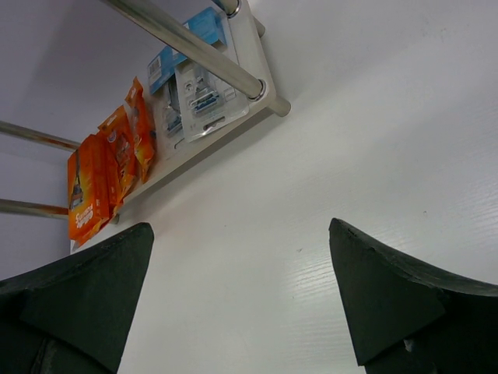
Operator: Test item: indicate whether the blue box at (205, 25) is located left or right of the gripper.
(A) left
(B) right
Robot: A
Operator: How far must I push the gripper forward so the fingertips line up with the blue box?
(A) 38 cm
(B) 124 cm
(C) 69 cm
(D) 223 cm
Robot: A
